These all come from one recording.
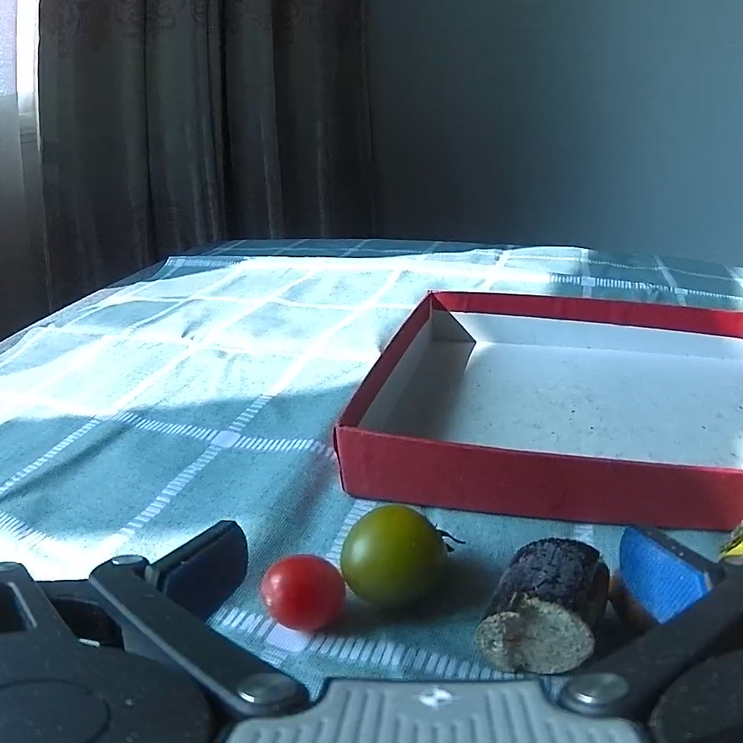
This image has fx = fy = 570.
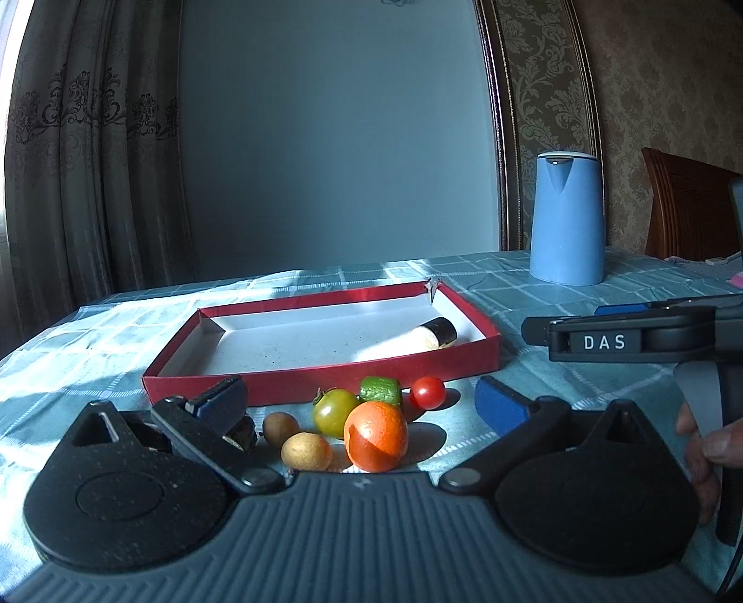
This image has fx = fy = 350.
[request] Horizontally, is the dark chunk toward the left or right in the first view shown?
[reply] right
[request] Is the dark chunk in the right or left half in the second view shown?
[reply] left
